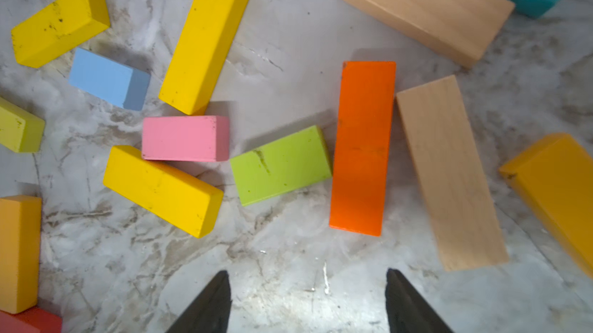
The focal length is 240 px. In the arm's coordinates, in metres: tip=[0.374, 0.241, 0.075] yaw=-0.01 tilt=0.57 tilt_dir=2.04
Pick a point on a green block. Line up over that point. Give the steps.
Green block: pixel (286, 164)
Spot straight below the gripper: (336, 237)
Offset right in the picture ≈ -0.026 m
Offset up in the picture ≈ 0.043 m
Picture right, in the arm's axes = (cos(yaw), sin(yaw)) = (cos(-0.01), sin(-0.01)) = (1.000, -0.010)
Picture up, in the arm's axes = (-sin(yaw), cos(yaw)) = (0.010, 1.000)
Move = offset right × picture right + offset up × picture up = -0.026 × (1.000, -0.010) + 0.043 × (0.010, 1.000) = (-0.026, 0.043) m
Target = tip + move = (0.374, 0.241) + (-0.026, 0.043) = (0.348, 0.284) m
Distance to move = √((-0.026)² + 0.043²) = 0.050 m
Lined up before the move (within 0.02 m)? 0.050 ≥ 0.02, so no
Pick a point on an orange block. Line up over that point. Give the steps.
Orange block: pixel (367, 86)
Spot straight below the gripper: (336, 237)
Offset right in the picture ≈ 0.020 m
Offset up in the picture ≈ 0.083 m
Picture right, in the arm's axes = (cos(yaw), sin(yaw)) = (cos(-0.01), sin(-0.01)) = (1.000, -0.010)
Picture up, in the arm's axes = (-sin(yaw), cos(yaw)) = (0.010, 1.000)
Move = offset right × picture right + offset up × picture up = 0.020 × (1.000, -0.010) + 0.083 × (0.010, 1.000) = (0.021, 0.083) m
Target = tip + move = (0.374, 0.241) + (0.021, 0.083) = (0.395, 0.324) m
Distance to move = √(0.021² + 0.083²) = 0.086 m
Lined up before the move (within 0.02 m)? 0.086 ≥ 0.02, so no
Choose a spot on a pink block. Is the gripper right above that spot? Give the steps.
Pink block: pixel (177, 137)
Spot straight below the gripper: (336, 237)
Offset right in the picture ≈ -0.105 m
Offset up in the picture ≈ 0.058 m
Picture right, in the arm's axes = (cos(yaw), sin(yaw)) = (cos(-0.01), sin(-0.01)) = (1.000, -0.010)
Picture up, in the arm's axes = (-sin(yaw), cos(yaw)) = (0.010, 1.000)
Move = offset right × picture right + offset up × picture up = -0.105 × (1.000, -0.010) + 0.058 × (0.010, 1.000) = (-0.104, 0.059) m
Target = tip + move = (0.374, 0.241) + (-0.104, 0.059) = (0.270, 0.300) m
Distance to move = √((-0.104)² + 0.059²) = 0.120 m
Lined up (within 0.02 m)? 0.120 ≥ 0.02, so no
